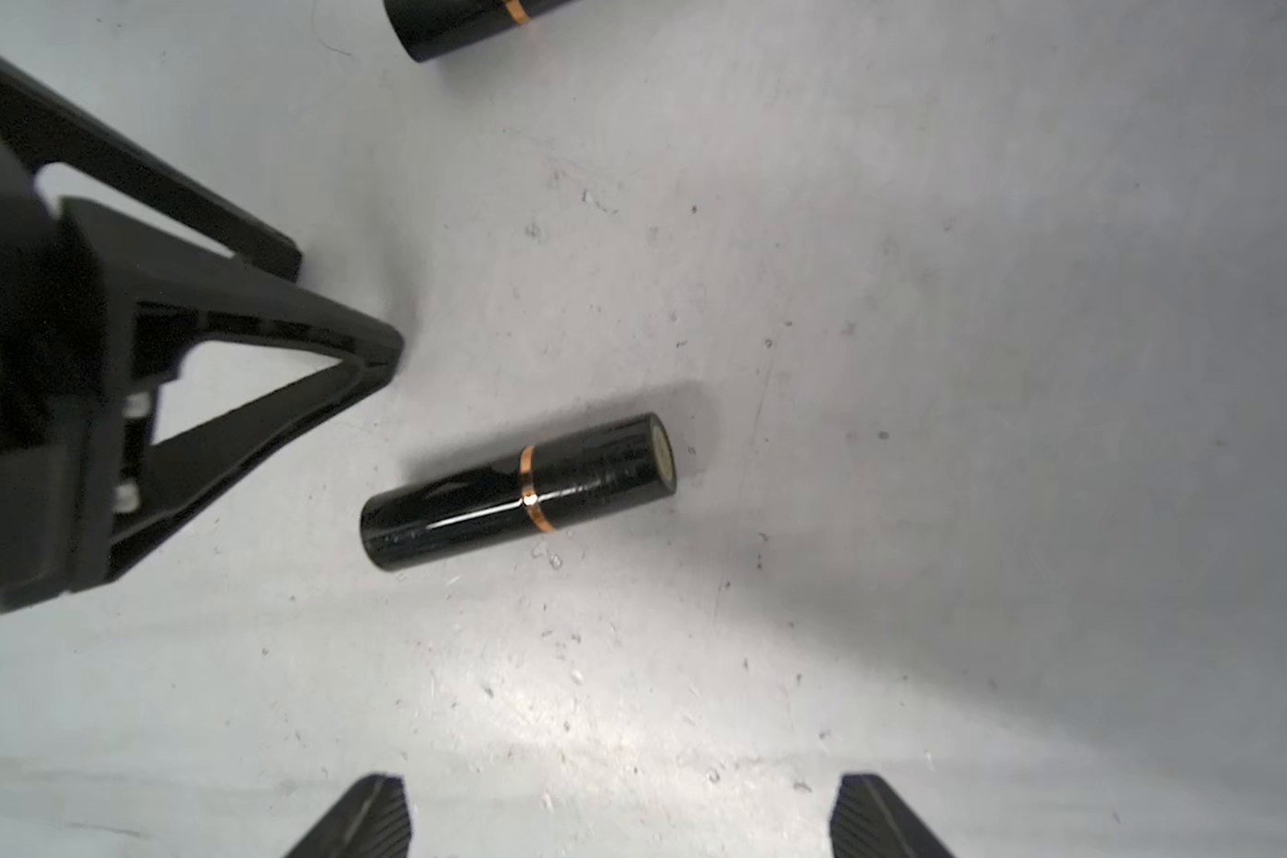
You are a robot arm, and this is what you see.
How much is the width of the glossy black lipstick tube located at <603, 470>? Answer in a sentence. The glossy black lipstick tube located at <603, 470> is roughly 18 millimetres across.
How long does the glossy black lipstick tube located at <603, 470> measure from end to end? Answer in a sentence. The longest visible dimension of the glossy black lipstick tube located at <603, 470> is 78 millimetres.
Depth to the glossy black lipstick tube located at <603, 470>, please. Answer in a sentence. Judging by eye, the glossy black lipstick tube located at <603, 470> is 136 millimetres from the camera.
